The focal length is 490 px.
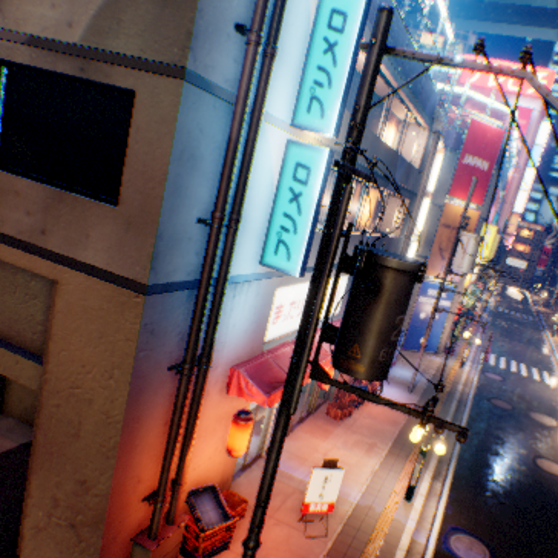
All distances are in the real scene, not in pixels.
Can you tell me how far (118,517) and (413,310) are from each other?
73.4 feet

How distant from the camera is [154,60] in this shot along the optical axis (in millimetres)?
7144

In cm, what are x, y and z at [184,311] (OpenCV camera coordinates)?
(-150, 58, 847)

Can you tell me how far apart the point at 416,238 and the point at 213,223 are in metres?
18.1

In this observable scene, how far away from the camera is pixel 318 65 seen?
9484mm

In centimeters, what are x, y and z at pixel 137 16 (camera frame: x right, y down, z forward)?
(-182, -350, 721)

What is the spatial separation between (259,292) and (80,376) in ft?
12.8

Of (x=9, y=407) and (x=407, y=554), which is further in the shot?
(x=9, y=407)

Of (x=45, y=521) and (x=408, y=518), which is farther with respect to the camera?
(x=408, y=518)

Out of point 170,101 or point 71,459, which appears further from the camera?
point 71,459

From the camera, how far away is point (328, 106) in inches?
371

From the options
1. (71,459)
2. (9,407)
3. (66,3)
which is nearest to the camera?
(66,3)

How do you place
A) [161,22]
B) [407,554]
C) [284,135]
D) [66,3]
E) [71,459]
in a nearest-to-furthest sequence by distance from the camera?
[161,22], [66,3], [71,459], [284,135], [407,554]

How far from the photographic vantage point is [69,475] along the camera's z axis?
8461 mm

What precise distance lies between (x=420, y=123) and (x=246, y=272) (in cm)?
1295

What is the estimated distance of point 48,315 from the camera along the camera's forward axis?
914 centimetres

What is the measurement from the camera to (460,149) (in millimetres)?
26314

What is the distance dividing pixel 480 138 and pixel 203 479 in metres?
23.7

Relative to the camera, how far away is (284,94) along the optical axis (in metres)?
9.29

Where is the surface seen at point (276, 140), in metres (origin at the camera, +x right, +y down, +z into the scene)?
(0.04, -2.57, 9.52)

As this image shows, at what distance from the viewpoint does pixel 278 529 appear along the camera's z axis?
11283 millimetres

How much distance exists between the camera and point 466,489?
14826mm

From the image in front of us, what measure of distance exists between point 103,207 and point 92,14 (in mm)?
2636
